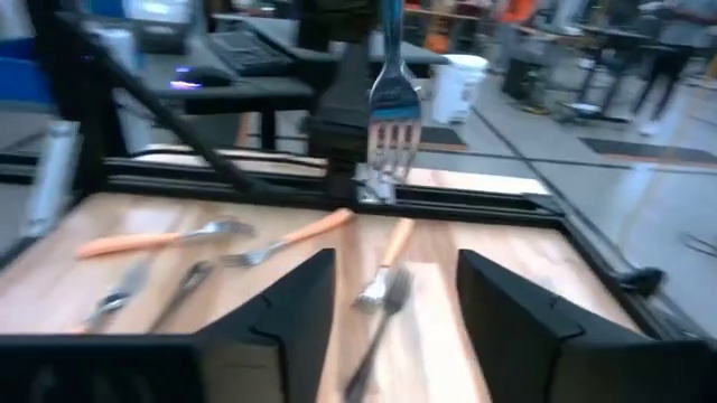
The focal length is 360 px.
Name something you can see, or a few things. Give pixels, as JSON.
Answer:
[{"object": "held fork", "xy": [385, 112]}]

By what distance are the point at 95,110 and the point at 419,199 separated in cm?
48.8

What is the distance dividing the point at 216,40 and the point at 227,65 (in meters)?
0.245

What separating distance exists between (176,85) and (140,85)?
36.2 centimetres

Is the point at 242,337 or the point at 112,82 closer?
the point at 242,337

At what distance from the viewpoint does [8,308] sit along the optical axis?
35.4cm

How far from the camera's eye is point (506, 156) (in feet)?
10.015

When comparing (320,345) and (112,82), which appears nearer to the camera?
(320,345)

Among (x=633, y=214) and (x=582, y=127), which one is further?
(x=582, y=127)

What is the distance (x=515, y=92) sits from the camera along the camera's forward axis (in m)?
4.512

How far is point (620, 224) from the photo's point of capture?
232.3cm

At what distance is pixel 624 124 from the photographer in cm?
415.0

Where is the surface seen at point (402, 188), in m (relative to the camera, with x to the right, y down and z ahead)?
(0.067, -0.025, 0.621)

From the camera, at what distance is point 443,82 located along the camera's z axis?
338.7 cm

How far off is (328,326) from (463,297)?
0.122 ft

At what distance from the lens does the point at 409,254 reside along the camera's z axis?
503 mm

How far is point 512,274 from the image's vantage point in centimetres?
8.7

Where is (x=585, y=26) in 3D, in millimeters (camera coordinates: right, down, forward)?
(2444, -1954, 3965)
